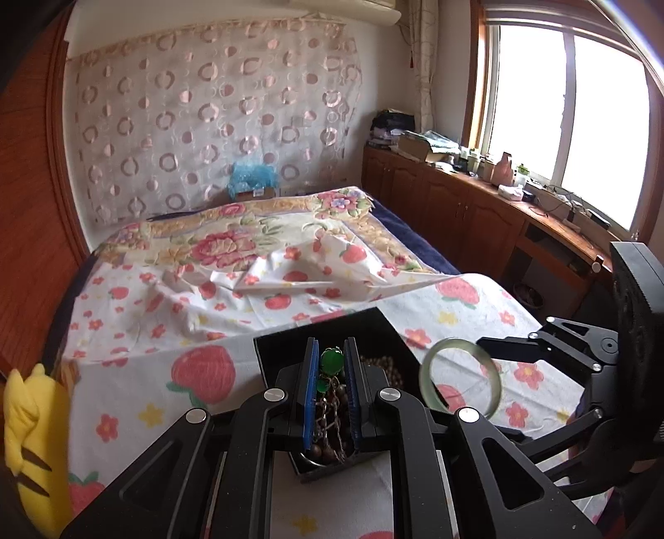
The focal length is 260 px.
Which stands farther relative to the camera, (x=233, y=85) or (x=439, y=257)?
(x=233, y=85)

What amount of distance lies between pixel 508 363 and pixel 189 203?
2.073 m

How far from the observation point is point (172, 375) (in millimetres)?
229

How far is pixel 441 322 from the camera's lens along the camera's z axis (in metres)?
0.323

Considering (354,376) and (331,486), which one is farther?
(331,486)

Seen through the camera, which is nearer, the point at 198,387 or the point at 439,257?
the point at 198,387

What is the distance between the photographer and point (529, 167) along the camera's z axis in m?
1.212

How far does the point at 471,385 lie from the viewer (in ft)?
0.804

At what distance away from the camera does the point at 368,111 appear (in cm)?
181.5

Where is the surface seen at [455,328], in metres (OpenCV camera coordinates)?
(0.169, 0.063, 0.315)

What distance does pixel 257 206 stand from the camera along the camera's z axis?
1.225 metres

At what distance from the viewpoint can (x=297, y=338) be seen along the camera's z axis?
0.231 m

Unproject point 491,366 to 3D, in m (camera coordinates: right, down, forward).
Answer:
(0.126, 0.067, 0.165)

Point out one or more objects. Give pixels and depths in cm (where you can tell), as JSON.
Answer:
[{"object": "yellow plush toy", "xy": [29, 435]}, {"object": "bangle", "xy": [427, 381]}, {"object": "box", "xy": [323, 327], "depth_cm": 23.8}]

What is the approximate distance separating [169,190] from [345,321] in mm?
1936

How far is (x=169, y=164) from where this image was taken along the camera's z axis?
1436 mm

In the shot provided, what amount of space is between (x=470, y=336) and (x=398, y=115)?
6.744 ft

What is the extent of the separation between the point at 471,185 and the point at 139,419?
159.6cm
